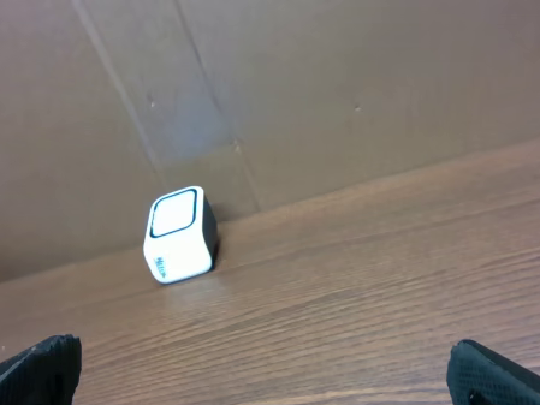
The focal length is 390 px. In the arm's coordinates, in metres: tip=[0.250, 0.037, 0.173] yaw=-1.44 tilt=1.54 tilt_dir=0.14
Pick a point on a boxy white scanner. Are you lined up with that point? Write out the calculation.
Boxy white scanner: pixel (179, 234)
Going straight down, the gripper lands: below the image
Gap right in the image ≈ -0.172 m
Gap up in the image ≈ 0.390 m
Image right, in the arm's axes = (cos(yaw), sin(yaw)) = (cos(-1.44), sin(-1.44)) = (0.130, -0.991)
Image up, in the arm's axes = (-sin(yaw), cos(yaw)) = (0.991, 0.130)
Move = gap right × image right + gap up × image up = -0.172 × (0.130, -0.991) + 0.390 × (0.991, 0.130) = (0.364, 0.221) m
Goal = tip + move = (0.250, 0.037) + (0.364, 0.221) = (0.614, 0.258) m
Length of the move = √(0.364² + 0.221²) = 0.426 m
Lined up (within 0.02 m)? 0.426 ≥ 0.02, so no
